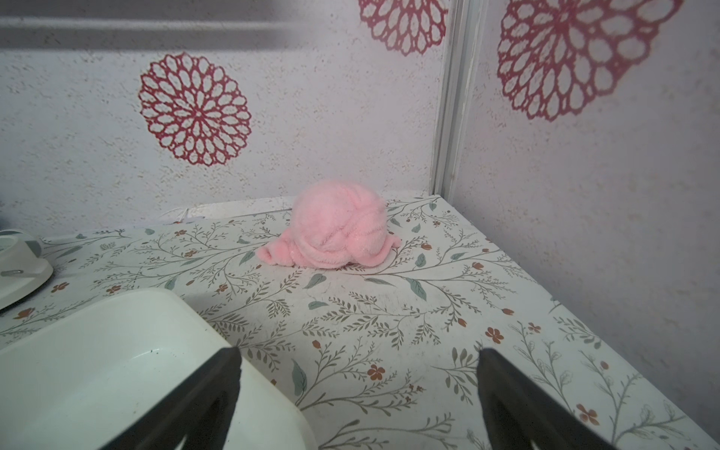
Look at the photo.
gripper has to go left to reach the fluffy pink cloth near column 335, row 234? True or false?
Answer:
True.
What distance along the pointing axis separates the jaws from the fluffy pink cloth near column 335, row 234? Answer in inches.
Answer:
7.8
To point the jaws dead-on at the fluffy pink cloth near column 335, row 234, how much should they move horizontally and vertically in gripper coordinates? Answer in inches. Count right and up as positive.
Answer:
(-1.1, -2.3)
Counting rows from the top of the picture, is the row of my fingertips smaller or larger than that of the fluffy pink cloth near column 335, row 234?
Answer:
Larger.
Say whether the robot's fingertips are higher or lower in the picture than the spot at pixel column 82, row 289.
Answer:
Lower.
